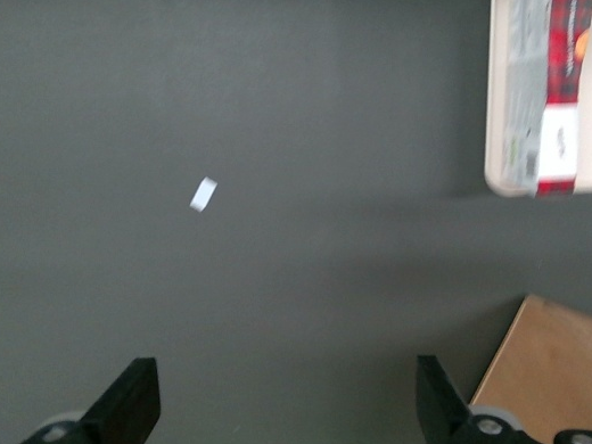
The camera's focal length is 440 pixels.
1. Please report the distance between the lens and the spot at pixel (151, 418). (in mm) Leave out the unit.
147
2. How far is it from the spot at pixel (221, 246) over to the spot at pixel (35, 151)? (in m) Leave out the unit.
0.257
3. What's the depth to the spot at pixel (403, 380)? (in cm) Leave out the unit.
62.4
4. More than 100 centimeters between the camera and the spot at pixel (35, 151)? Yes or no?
no
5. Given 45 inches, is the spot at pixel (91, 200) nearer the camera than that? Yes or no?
yes
